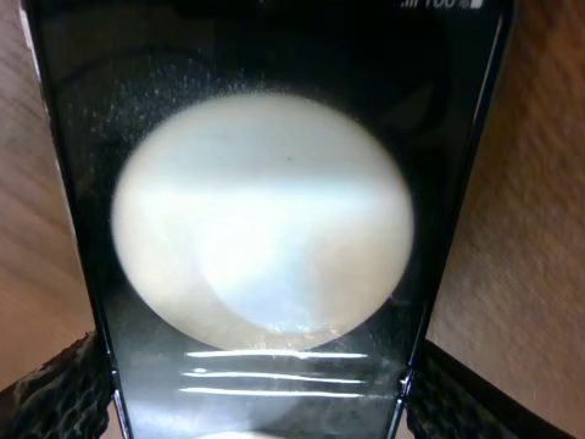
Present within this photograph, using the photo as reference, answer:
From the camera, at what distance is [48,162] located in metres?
0.082

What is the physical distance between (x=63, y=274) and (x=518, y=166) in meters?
0.106

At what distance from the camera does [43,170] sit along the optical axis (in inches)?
3.28

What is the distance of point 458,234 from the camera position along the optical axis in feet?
0.286

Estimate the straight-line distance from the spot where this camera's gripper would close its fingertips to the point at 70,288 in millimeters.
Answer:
53

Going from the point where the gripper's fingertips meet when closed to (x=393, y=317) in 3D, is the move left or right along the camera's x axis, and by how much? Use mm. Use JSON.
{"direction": "right", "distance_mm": 28}

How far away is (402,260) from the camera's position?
0.077 m

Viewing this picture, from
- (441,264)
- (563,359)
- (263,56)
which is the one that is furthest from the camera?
(563,359)

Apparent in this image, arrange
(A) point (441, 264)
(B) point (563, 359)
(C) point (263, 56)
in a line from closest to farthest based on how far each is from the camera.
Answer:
(C) point (263, 56) → (A) point (441, 264) → (B) point (563, 359)

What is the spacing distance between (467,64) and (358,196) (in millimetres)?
27

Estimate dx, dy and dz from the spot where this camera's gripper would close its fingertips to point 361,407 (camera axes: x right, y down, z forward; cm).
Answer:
(2.4, 1.1, 0.0)

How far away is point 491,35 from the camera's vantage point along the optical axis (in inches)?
2.45

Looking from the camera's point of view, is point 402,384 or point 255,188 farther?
point 402,384

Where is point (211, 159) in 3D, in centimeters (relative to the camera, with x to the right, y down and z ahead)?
(-1.4, -1.0, 6.6)

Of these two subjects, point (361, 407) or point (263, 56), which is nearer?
point (263, 56)

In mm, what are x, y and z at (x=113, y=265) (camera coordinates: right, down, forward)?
(-34, 9, 73)

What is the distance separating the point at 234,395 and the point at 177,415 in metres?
0.017

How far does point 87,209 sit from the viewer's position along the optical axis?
0.069 meters

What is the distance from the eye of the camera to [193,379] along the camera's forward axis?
0.088m

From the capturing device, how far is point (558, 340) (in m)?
0.101

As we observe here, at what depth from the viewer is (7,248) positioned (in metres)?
0.094

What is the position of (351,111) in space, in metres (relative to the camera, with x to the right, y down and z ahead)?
(0.009, -0.017, 0.064)

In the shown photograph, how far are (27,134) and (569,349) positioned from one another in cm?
13.6

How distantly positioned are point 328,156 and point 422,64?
0.020m

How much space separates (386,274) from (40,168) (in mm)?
77
